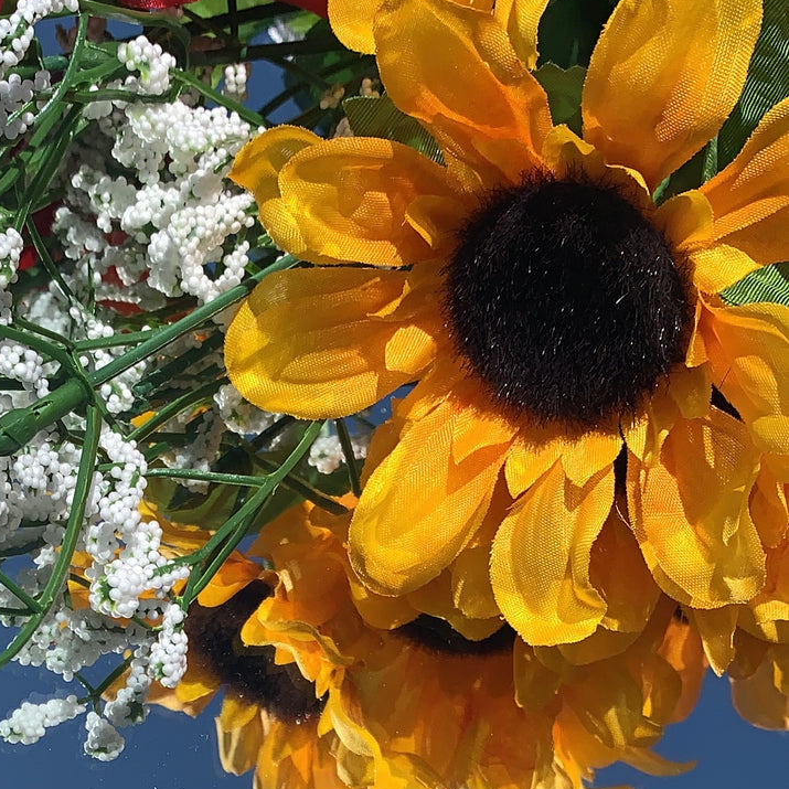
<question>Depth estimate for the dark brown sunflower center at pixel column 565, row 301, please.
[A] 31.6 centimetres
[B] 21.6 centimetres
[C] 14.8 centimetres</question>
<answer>A</answer>
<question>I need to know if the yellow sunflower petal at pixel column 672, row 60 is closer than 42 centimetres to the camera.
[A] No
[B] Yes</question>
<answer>B</answer>
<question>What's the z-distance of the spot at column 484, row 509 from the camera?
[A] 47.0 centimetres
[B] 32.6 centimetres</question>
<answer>B</answer>
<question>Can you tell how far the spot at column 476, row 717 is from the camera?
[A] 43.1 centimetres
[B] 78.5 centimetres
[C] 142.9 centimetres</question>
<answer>A</answer>
